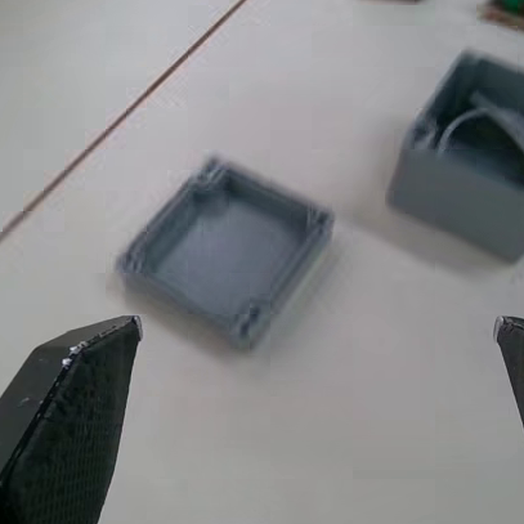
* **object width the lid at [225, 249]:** 7 cm.
